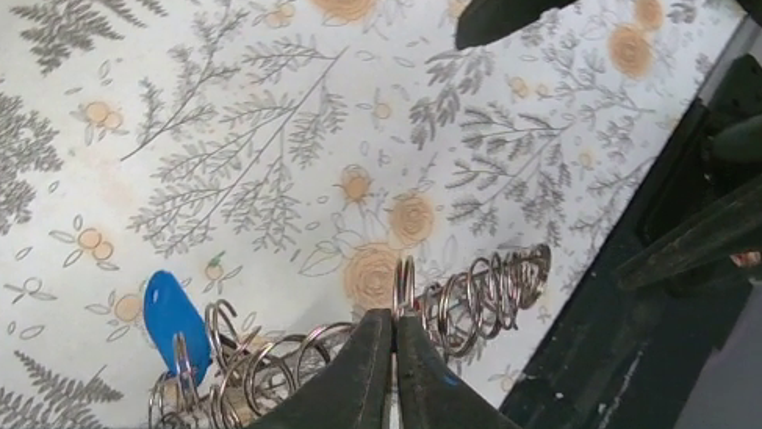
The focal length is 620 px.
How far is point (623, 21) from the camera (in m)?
0.442
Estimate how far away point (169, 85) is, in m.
0.306
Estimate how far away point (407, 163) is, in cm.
35.7
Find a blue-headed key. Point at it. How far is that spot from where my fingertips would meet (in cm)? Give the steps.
Where the fingertips would meet: at (393, 328), depth ~ 14.9 cm
Blue-headed key: at (169, 312), depth ~ 29.6 cm
Ahead = object depth - fingertip depth = 29.6 - 14.9 = 14.7 cm
Right of the fingertips ~ -10.9 cm
Down from the fingertips ~ 1.0 cm
Straight-line distance = sqrt(ahead**2 + right**2 + down**2) = sqrt(14.7**2 + (-10.9)**2 + 1.0**2) = 18.3 cm
